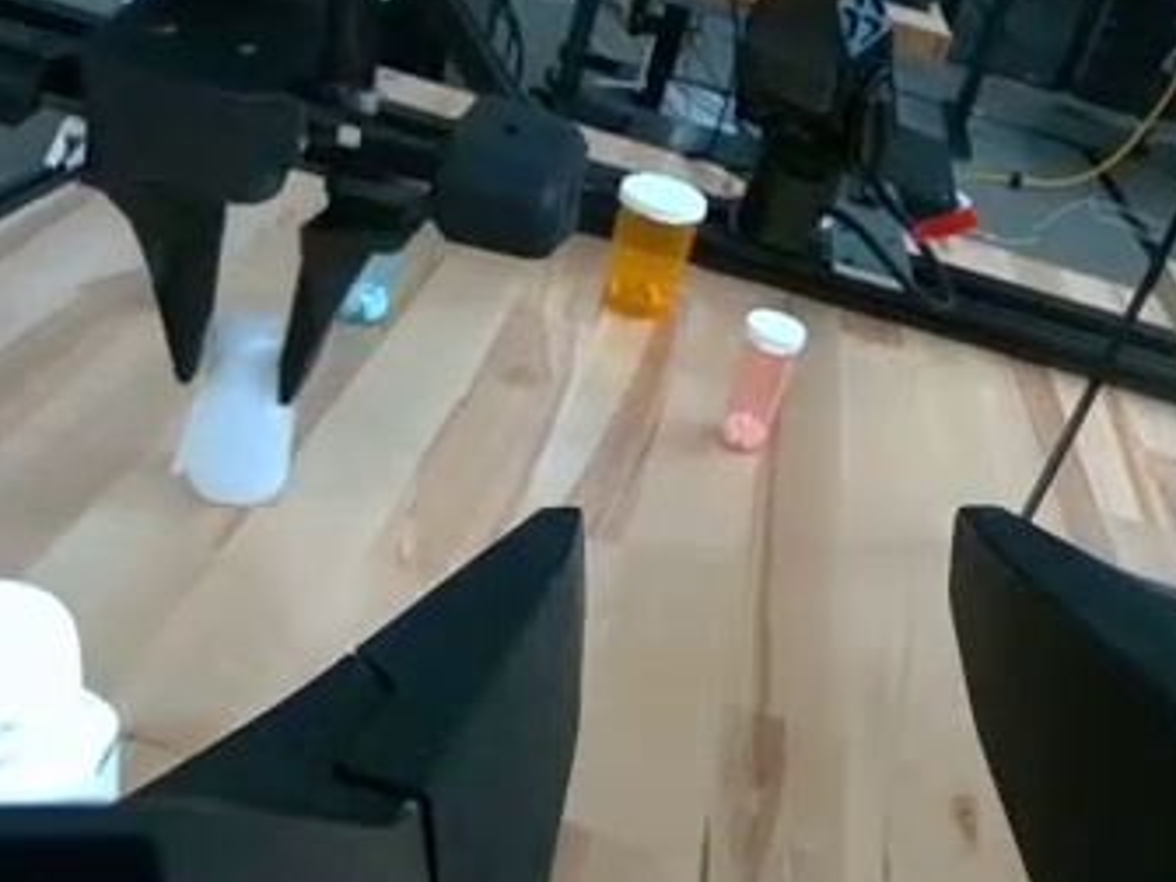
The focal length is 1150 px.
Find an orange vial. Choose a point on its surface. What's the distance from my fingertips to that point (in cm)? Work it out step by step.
Where the fingertips would meet: at (799, 576), depth ≈ 10.9 cm
Orange vial: at (649, 243), depth ≈ 59.5 cm
Ahead = object depth − fingertip depth = 59.5 − 10.9 = 48.6 cm
Right of the fingertips ≈ -3.1 cm
Down from the fingertips ≈ -9.0 cm
Distance = √(ahead² + right² + down²) = √(48.6² + (-3.1)² + (-9.0)²) = 49.5 cm
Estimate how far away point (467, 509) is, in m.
0.44
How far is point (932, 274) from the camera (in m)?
0.72
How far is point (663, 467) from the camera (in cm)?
49.9
